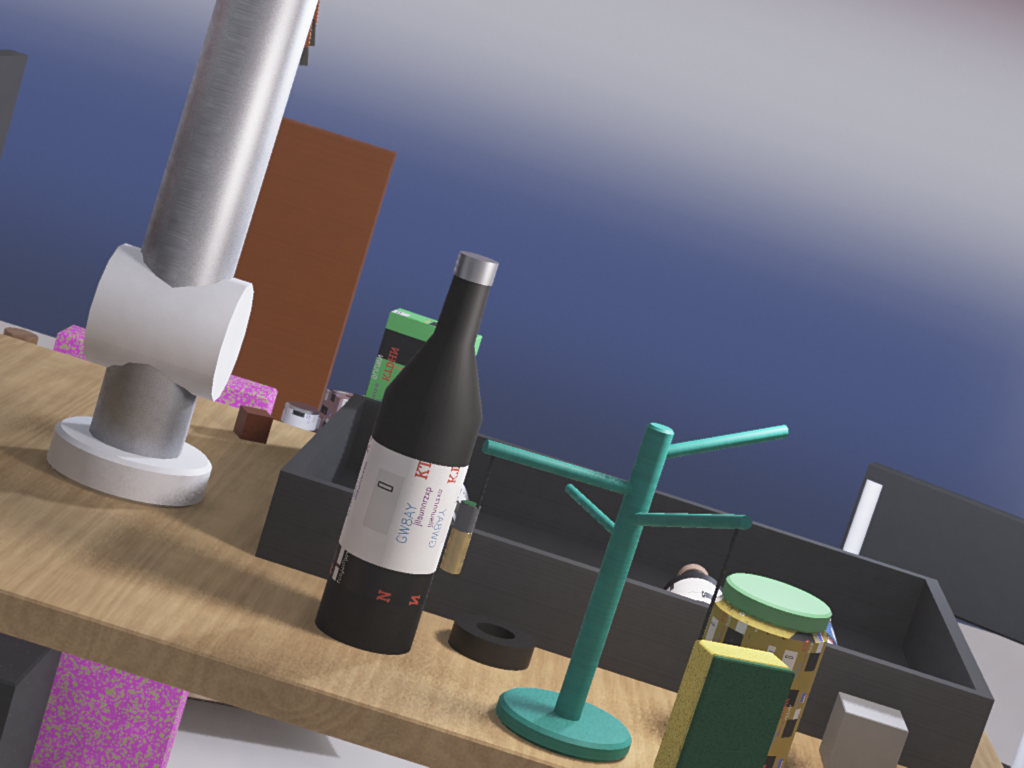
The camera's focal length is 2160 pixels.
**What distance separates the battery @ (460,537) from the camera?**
149 cm

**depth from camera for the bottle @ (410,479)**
158 cm

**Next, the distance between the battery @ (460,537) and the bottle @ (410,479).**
11 cm

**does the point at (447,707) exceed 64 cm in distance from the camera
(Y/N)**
Y

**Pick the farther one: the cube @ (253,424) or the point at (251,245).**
the point at (251,245)

